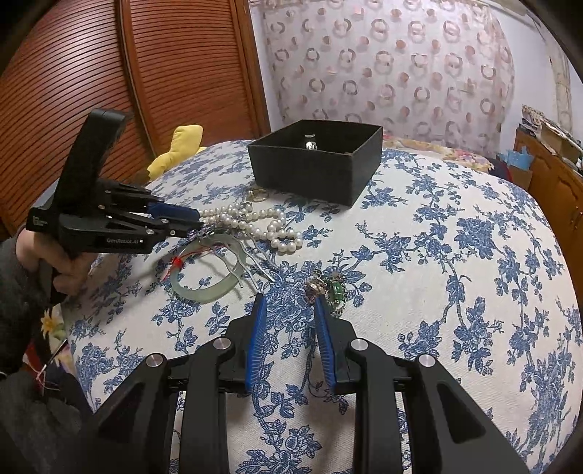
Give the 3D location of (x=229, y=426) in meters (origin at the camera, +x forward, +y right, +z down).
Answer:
(0.093, -0.034, 0.101)

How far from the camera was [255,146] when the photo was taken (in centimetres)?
23.4

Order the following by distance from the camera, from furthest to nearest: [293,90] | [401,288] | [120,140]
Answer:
1. [293,90]
2. [120,140]
3. [401,288]

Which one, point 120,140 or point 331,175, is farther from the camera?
point 120,140

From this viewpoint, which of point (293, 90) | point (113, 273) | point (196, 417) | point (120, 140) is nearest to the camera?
point (196, 417)

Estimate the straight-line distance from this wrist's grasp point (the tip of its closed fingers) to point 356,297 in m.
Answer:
0.05

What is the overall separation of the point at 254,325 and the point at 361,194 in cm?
19.7

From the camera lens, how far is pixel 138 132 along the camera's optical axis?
68.3 cm

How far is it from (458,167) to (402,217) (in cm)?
19.4

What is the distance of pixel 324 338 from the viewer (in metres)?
0.09

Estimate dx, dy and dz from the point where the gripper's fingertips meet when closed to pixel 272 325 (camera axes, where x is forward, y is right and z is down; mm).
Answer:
(11, -13, 15)

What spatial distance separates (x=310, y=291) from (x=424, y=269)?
0.299 ft

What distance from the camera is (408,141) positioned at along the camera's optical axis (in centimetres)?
109.8

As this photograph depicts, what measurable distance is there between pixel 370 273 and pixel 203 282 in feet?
0.44

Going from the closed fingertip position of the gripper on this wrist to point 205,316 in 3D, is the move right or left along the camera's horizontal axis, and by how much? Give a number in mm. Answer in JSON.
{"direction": "left", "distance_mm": 63}

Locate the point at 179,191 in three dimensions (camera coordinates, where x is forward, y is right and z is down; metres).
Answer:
(0.319, -0.176, -0.086)

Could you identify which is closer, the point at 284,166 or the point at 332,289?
the point at 332,289

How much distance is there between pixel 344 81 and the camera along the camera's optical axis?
1.59m

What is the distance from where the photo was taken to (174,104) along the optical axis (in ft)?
2.46

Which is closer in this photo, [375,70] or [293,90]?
[375,70]

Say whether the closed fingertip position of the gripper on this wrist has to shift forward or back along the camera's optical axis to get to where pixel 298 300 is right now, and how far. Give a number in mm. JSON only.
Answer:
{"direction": "forward", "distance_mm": 22}

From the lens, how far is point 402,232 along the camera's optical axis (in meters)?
0.18

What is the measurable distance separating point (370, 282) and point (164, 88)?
3.463 feet

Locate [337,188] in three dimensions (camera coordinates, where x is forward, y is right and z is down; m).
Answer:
(0.216, 0.047, -0.057)

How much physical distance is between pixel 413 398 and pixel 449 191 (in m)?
0.26

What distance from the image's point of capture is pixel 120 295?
0.573ft

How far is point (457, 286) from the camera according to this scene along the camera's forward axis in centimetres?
13.4
